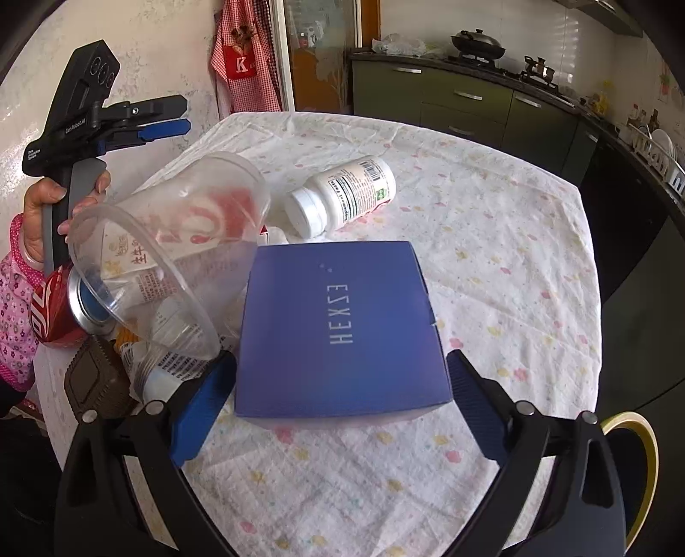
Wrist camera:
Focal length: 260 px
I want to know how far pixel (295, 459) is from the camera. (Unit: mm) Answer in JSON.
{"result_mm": 112}
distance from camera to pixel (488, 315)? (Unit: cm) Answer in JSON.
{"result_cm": 15.7}
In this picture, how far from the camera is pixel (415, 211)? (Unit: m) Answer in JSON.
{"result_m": 0.226}
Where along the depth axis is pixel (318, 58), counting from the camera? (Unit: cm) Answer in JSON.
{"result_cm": 88.0}
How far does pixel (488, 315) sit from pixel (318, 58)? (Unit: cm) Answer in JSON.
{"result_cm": 128.9}
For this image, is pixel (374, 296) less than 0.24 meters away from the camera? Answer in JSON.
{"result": true}
